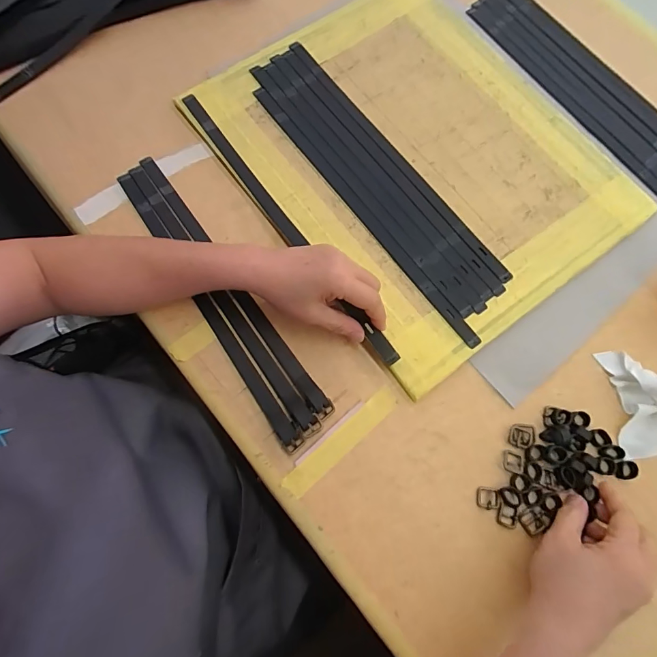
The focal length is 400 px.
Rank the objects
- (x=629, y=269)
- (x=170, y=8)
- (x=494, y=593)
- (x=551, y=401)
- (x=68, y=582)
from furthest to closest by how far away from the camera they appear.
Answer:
1. (x=170, y=8)
2. (x=629, y=269)
3. (x=551, y=401)
4. (x=494, y=593)
5. (x=68, y=582)

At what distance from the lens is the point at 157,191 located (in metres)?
0.46

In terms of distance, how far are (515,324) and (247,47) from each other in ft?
1.56

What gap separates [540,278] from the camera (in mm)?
462

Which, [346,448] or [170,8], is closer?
[346,448]

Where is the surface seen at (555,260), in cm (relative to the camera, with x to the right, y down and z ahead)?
(26.6, -8.0, 47.1)

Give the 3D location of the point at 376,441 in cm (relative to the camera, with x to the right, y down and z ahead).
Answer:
(4.8, 11.3, 40.4)

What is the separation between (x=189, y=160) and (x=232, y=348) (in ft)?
0.77

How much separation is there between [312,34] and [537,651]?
684 mm

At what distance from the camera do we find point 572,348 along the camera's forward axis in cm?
44.3

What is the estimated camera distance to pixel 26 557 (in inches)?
8.60

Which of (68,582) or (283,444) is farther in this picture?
(283,444)

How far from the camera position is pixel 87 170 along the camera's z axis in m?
0.47

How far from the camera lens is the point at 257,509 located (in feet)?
1.57

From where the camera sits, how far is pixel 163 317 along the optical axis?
16.47 inches

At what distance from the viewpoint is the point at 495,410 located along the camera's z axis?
0.42 metres

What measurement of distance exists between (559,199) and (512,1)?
12.60 inches

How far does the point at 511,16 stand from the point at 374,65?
23.0cm

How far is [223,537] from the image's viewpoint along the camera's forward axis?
1.441 ft

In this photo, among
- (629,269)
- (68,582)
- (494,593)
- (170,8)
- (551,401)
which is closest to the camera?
(68,582)

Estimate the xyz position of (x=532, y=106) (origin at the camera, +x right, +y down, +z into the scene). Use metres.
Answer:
(0.267, -0.290, 0.526)

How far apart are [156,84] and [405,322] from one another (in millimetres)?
419

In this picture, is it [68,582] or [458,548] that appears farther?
[458,548]
